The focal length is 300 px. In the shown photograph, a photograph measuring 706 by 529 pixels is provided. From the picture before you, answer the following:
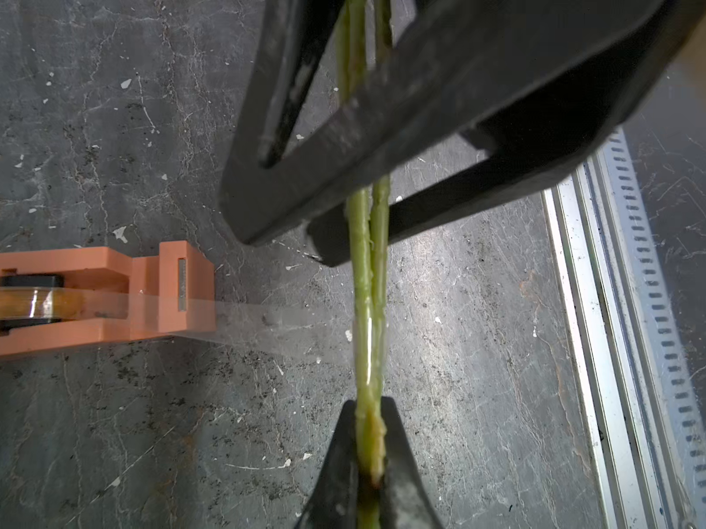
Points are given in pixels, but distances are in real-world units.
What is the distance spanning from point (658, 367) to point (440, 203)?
0.335 meters

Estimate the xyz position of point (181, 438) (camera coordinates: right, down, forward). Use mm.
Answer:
(-104, 99, 191)

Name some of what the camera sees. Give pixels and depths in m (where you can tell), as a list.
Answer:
- dispenser [84, 297]: 0.156 m
- stems [366, 297]

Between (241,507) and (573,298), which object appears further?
(573,298)

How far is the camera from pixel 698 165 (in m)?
0.335

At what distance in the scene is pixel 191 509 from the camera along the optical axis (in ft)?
0.608

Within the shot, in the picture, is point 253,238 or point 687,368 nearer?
point 253,238

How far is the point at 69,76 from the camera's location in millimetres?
223

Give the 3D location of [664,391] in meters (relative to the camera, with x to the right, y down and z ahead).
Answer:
(0.288, 0.110, 0.261)

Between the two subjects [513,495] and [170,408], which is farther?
[513,495]

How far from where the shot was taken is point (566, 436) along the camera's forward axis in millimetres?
236

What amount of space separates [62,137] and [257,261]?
0.507ft

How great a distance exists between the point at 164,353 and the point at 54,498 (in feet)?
0.269

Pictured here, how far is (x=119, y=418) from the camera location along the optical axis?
0.188 metres

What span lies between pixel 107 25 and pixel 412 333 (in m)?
0.328

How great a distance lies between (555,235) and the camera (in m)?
0.275

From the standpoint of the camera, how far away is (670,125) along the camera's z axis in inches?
13.38

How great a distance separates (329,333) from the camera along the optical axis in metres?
0.219
